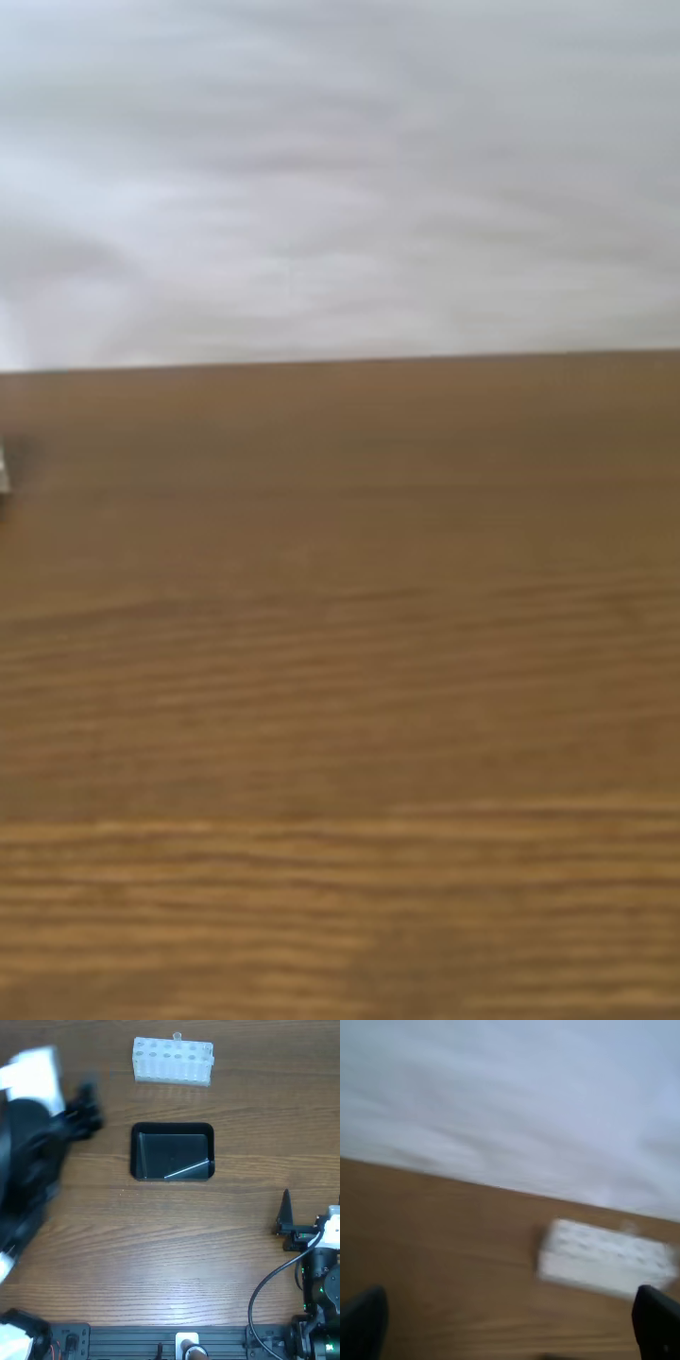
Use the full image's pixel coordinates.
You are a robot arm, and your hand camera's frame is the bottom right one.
The gap from the gripper tips to the rack at <607, 1259> is around 37.0 centimeters.
